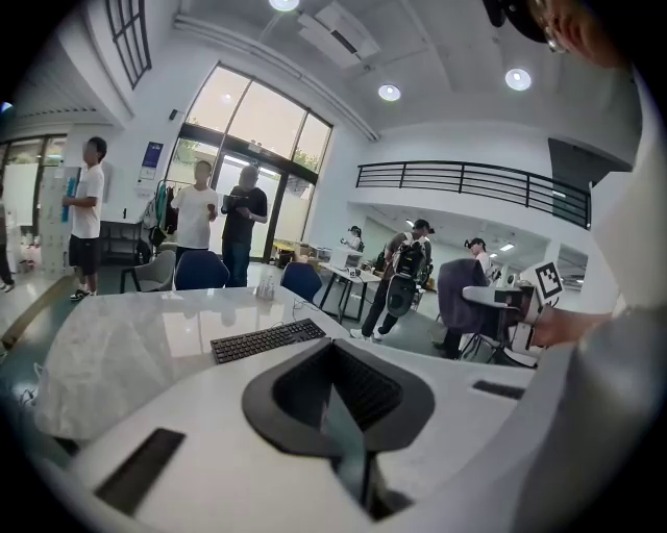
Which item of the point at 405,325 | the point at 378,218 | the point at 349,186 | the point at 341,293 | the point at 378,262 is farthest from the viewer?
the point at 378,262

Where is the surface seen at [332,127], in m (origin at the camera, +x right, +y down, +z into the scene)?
(0.059, -4.259, 4.031)

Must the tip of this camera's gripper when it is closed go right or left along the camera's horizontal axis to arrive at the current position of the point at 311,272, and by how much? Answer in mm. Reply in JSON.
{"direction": "left", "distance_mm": 213}

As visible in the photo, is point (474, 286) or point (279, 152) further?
point (279, 152)

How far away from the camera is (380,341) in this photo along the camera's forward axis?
2.002m

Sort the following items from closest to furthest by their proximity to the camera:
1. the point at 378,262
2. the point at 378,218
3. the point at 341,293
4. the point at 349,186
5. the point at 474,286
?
the point at 474,286 < the point at 341,293 < the point at 349,186 < the point at 378,218 < the point at 378,262

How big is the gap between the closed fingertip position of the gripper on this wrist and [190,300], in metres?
0.843

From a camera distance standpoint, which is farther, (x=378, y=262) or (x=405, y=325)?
(x=378, y=262)

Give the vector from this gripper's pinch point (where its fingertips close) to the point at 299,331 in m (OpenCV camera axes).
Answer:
(-0.142, 0.239, 0.522)

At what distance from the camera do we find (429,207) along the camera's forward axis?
3390 mm

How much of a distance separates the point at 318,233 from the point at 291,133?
2871mm

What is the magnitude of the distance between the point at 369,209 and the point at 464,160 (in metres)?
3.540

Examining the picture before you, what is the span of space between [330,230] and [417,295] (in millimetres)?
3110

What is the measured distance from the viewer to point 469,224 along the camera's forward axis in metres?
3.160

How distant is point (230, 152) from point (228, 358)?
3888 millimetres

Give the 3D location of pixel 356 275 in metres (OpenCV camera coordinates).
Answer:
(0.312, 0.148, 1.885)

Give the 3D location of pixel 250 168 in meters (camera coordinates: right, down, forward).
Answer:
(-0.816, -0.968, 1.357)

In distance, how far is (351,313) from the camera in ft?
8.331

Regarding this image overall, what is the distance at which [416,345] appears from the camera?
2.057 metres

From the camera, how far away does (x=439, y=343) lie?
216.7 centimetres

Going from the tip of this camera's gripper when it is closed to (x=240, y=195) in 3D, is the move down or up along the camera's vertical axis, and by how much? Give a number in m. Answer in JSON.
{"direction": "up", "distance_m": 0.774}

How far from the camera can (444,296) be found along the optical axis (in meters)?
0.259

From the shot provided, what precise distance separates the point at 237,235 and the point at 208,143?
2.644m

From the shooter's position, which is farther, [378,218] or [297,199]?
[378,218]

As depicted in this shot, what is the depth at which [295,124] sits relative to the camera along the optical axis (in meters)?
3.317

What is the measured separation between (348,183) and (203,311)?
5.210 m

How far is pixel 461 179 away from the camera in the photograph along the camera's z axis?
276.9 cm
